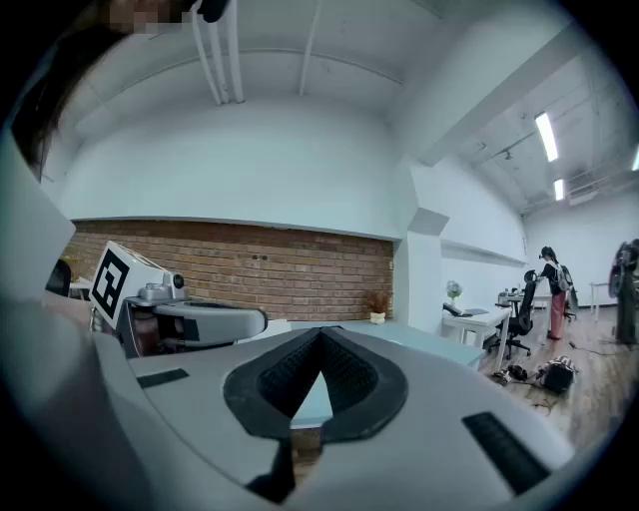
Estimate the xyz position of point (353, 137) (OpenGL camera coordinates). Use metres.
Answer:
(0.321, 1.163, -1.251)

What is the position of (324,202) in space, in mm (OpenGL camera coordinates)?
(26, 385, -1067)

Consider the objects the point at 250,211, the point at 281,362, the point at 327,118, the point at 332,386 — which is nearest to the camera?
the point at 281,362

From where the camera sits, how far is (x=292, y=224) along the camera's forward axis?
99.4 centimetres

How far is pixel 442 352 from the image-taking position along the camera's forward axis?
495mm

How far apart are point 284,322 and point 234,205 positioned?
2.749ft

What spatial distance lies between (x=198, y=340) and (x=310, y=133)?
1.581 m

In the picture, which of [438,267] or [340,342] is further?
[438,267]

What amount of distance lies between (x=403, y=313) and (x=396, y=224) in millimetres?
742

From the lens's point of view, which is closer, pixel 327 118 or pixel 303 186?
pixel 303 186

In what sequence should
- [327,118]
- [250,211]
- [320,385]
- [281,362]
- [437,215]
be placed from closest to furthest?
1. [281,362]
2. [320,385]
3. [250,211]
4. [437,215]
5. [327,118]

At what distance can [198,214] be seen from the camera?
862 mm

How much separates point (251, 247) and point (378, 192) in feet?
3.701

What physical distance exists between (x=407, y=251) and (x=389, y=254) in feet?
0.621

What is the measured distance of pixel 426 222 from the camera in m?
1.084

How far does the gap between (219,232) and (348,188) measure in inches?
41.77

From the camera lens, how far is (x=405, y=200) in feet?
3.676

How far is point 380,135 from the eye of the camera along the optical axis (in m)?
1.348

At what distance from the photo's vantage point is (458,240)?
1339mm

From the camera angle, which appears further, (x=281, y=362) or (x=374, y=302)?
(x=374, y=302)

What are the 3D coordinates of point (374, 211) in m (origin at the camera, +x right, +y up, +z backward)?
(0.431, 0.352, -1.152)

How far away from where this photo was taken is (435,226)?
1.119 m

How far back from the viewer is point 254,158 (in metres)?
1.004
